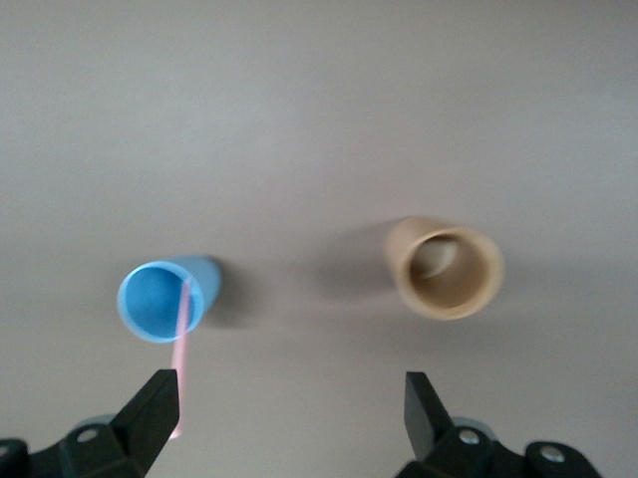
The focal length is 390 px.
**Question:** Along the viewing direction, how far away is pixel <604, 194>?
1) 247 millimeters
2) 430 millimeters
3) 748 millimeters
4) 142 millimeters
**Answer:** 2) 430 millimeters

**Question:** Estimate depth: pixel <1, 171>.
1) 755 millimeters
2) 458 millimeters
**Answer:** 2) 458 millimeters

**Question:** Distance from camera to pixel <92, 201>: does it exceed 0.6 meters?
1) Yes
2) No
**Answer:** 2) No

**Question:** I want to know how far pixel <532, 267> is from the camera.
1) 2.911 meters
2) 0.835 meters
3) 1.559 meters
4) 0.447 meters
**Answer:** 4) 0.447 meters

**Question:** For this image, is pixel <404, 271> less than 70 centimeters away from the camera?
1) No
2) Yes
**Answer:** 2) Yes

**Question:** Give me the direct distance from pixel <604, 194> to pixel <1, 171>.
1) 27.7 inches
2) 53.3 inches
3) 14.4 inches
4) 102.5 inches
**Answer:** 1) 27.7 inches

